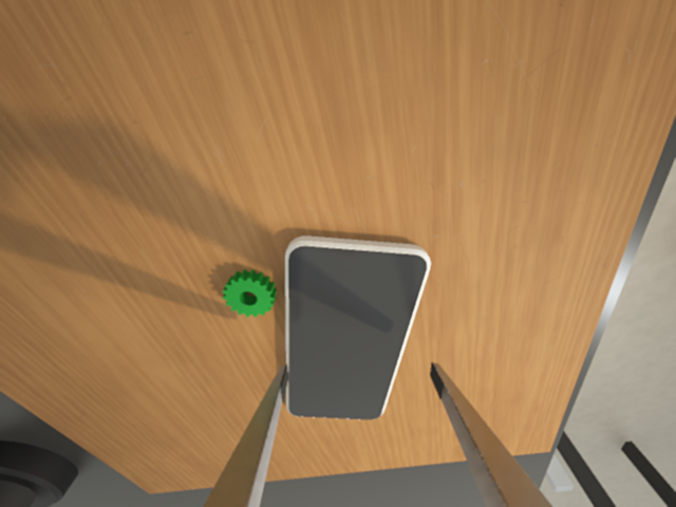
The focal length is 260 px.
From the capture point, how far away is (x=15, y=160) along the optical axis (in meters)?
0.114

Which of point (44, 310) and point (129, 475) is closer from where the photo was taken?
point (44, 310)

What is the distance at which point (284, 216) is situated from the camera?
12.7 cm

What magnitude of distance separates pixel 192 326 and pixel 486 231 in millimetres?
178

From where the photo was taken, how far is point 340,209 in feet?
0.413

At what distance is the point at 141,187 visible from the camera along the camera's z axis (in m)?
0.120

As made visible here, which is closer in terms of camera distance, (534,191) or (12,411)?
(534,191)

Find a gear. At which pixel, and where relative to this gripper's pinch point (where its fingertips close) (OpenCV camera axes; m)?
(247, 300), offset (-0.062, -0.036, 0.006)

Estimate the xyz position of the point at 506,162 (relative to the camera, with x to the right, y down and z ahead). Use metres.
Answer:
(0.074, -0.040, 0.115)

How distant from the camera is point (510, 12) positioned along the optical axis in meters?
0.090

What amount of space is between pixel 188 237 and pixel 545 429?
31.7 centimetres

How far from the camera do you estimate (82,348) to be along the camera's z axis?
173mm

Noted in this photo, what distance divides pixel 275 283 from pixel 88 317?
12.0 cm

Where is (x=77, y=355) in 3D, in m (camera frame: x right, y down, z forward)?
(-0.176, 0.069, 0.177)

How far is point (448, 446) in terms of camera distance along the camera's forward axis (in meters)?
0.242

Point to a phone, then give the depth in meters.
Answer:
[348, 322], 0.152 meters

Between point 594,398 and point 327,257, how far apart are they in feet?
8.417

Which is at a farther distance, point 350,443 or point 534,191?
point 350,443

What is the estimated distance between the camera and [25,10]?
8.9 cm
